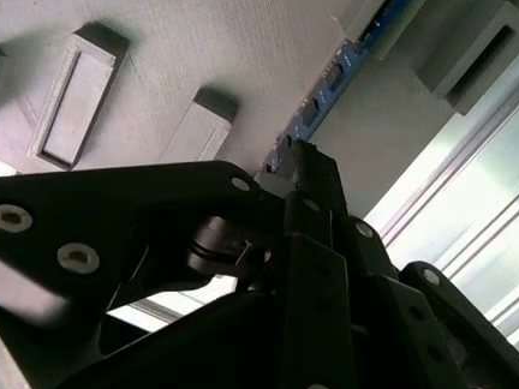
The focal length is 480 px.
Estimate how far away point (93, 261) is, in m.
0.077
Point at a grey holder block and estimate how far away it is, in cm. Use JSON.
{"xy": [96, 51], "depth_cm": 16.6}
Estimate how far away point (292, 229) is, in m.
0.109
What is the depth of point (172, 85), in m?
0.184
